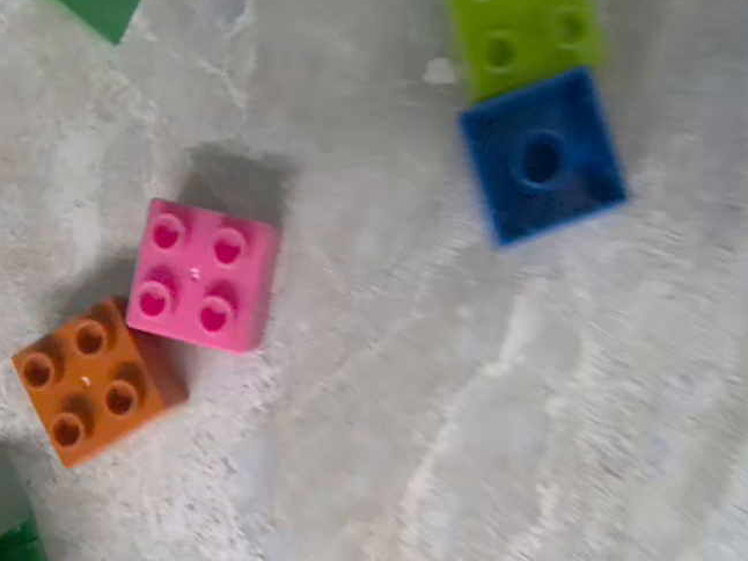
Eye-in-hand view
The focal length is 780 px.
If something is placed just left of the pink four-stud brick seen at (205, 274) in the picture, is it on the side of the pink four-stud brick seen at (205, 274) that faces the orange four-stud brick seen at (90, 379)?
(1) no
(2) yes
2
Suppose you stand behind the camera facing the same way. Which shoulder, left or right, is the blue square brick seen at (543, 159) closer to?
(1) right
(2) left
1
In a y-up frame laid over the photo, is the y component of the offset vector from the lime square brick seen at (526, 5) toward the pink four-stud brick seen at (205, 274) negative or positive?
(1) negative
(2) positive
1
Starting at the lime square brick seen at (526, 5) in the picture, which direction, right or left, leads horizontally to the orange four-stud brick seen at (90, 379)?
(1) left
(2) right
1
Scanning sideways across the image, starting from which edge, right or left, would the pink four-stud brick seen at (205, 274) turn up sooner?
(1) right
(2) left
2
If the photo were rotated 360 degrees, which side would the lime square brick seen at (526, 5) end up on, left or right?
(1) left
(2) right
2
